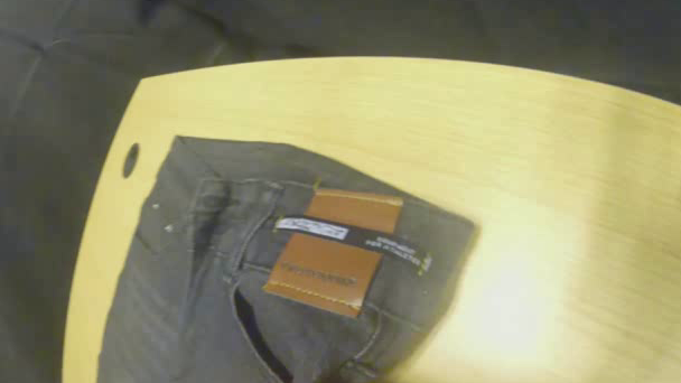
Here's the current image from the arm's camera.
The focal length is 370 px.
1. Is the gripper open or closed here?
Can't tell; no gripper is visible.
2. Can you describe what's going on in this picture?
A dark grey pair of jeans lies on a pale wooden surface with a curved edge, with a brown patch and a black label strip showing near the waistband. A bright patch of light reflects off the wood, and the area beyond the surface is dark.
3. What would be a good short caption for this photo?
Dark jeans on a pale wooden table
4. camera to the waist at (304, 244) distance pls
Maybe 17.6 cm.
